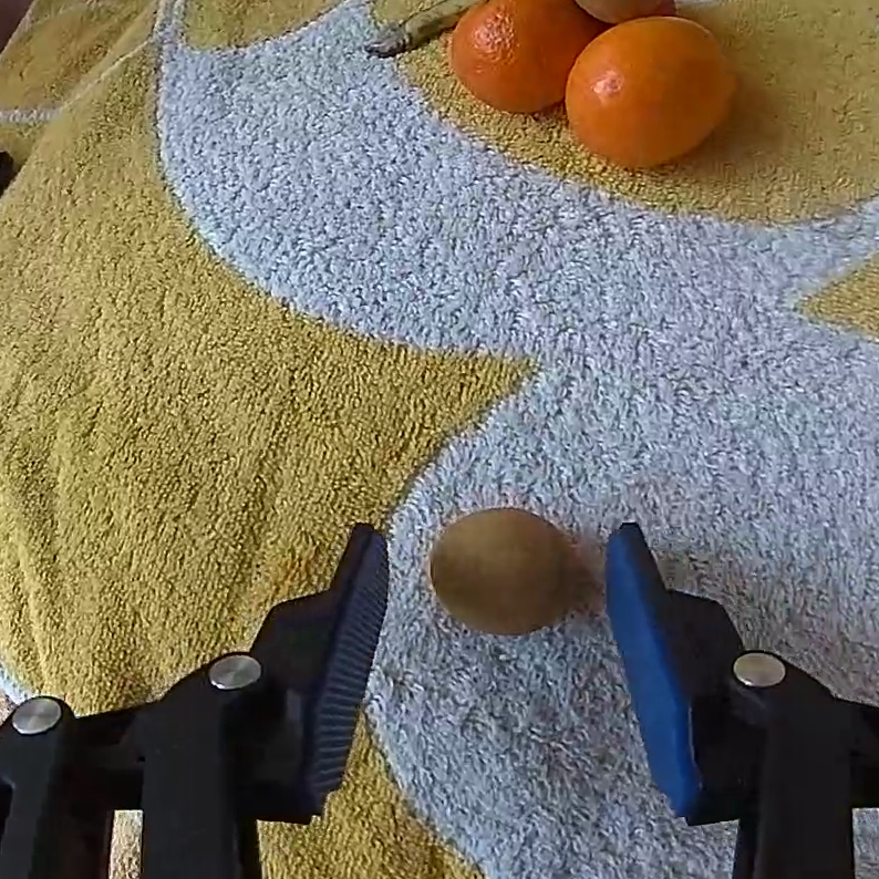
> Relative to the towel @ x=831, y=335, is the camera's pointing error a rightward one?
no
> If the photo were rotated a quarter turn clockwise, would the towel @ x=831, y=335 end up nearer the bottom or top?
bottom
